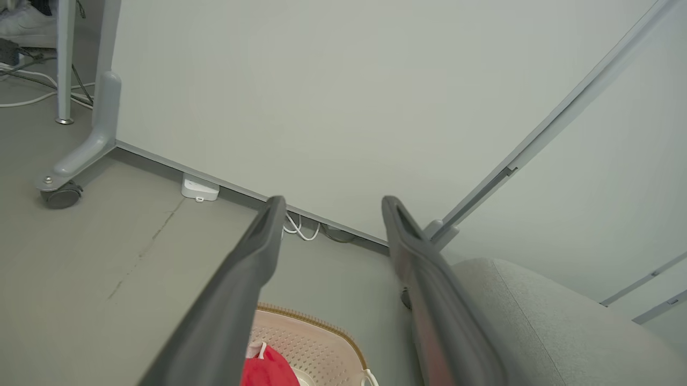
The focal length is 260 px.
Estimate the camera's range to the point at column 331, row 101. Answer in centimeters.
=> Its depth is about 60.6 cm.
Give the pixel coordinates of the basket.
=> column 316, row 338
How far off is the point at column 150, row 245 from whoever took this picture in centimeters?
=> The depth is 56.1 cm.
